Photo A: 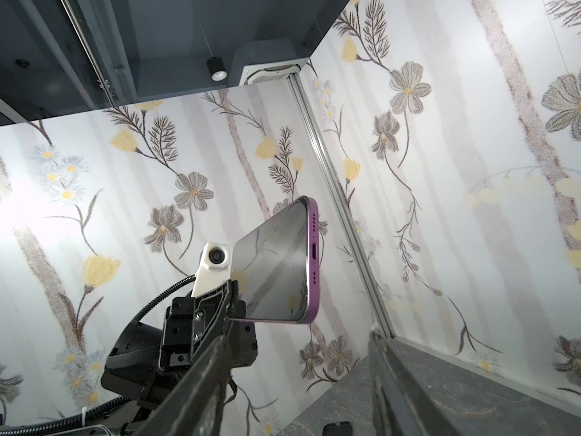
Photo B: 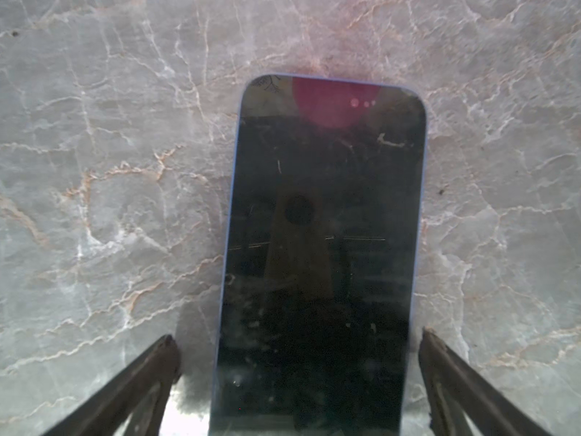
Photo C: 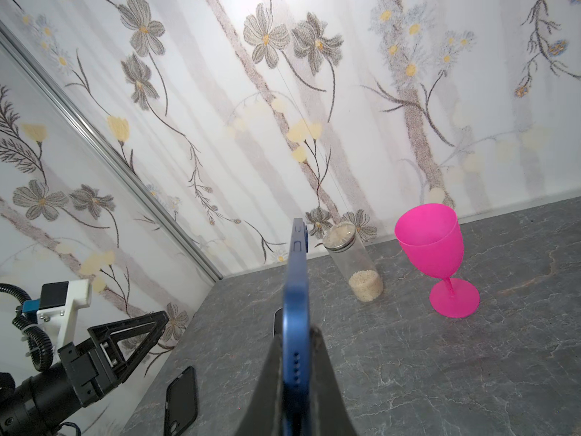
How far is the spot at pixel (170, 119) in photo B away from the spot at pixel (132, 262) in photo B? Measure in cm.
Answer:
Roughly 5.6 centimeters.
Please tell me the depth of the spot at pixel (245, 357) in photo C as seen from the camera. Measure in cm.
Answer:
Depth: 58.5 centimeters.
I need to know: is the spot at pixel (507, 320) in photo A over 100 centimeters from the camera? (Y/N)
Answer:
N
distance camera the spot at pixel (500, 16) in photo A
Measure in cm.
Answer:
I'd estimate 39.2 centimeters.
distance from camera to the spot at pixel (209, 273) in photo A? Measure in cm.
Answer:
Estimated at 32.7 centimeters.
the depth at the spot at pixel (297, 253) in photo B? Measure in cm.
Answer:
Somewhere near 9.2 centimeters.
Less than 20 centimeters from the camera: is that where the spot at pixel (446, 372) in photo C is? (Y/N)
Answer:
N
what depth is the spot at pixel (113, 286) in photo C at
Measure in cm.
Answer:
It's about 72.6 centimeters away.
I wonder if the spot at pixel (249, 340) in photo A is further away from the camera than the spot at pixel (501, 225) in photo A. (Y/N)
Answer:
N
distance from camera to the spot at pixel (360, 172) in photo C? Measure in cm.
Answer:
Roughly 59.1 centimeters from the viewpoint.
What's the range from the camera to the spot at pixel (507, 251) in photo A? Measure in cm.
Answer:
About 50.4 centimeters.
